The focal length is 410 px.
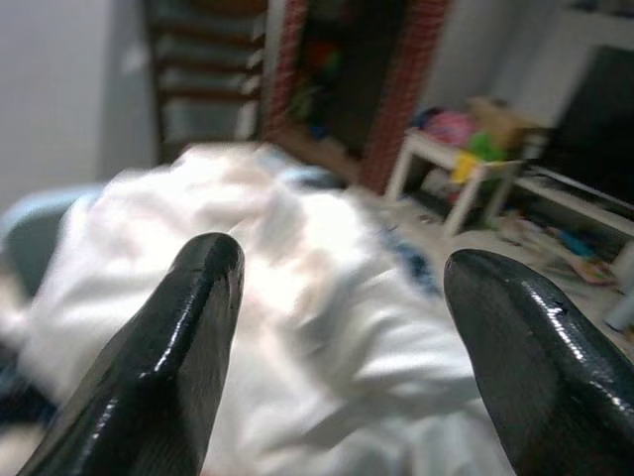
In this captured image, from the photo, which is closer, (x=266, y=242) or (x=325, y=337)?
(x=325, y=337)

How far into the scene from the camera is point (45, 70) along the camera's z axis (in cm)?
89.8

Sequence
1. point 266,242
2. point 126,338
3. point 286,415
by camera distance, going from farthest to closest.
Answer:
1. point 266,242
2. point 286,415
3. point 126,338

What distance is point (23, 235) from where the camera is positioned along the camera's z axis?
32.7 centimetres

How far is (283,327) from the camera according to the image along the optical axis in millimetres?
188

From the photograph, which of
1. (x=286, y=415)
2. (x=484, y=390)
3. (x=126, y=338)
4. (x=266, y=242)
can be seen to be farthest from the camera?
(x=266, y=242)

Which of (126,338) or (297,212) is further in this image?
(297,212)

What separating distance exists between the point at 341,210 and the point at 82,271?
0.535 ft

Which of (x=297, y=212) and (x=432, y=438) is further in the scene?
(x=297, y=212)

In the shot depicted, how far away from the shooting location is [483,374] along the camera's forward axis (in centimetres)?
8.3

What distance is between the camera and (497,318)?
0.077 m

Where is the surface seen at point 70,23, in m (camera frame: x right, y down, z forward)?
(-0.553, -0.476, 0.890)

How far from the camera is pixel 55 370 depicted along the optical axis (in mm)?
198

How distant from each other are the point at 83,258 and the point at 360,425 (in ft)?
0.539

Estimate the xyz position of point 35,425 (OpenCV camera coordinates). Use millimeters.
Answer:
(-158, 105, 223)

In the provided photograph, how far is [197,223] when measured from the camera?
0.262 metres

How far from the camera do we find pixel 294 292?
0.203m

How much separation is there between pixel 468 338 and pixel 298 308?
110mm

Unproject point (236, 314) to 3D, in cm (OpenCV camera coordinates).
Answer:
(-2.1, 1.9, 9.9)

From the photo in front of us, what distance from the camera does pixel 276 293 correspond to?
21.0 cm

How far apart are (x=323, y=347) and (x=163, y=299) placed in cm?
11.5

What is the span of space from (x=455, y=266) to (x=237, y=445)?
0.138m
